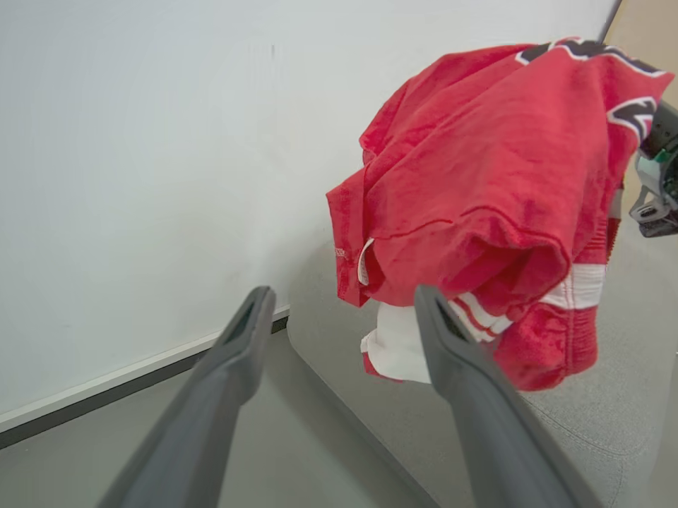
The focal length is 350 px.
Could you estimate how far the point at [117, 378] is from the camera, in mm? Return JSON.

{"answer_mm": 591}

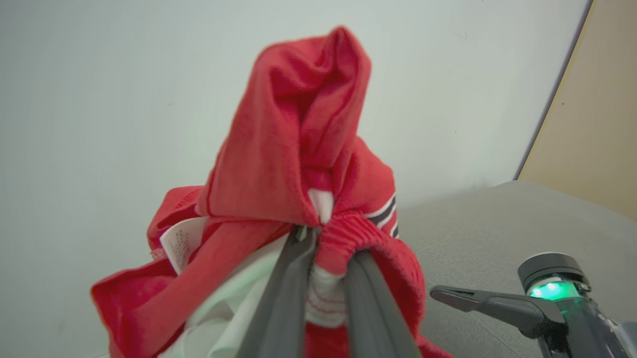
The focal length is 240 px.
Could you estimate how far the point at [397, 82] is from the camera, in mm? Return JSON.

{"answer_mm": 652}

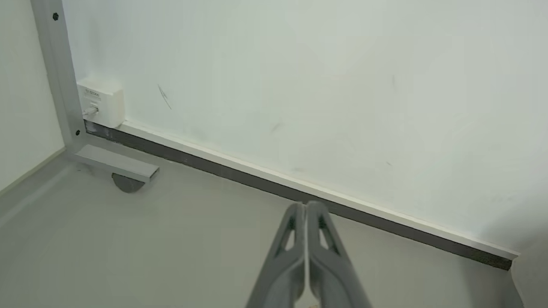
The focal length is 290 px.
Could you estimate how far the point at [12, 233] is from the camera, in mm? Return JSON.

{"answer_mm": 543}

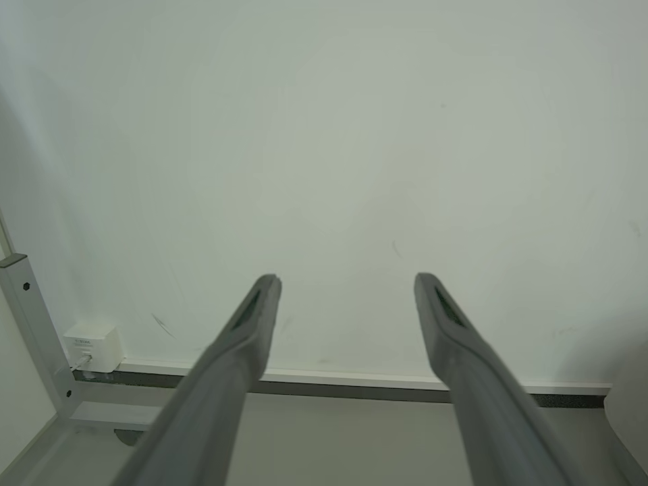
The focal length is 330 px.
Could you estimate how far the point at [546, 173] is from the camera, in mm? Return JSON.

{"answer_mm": 528}

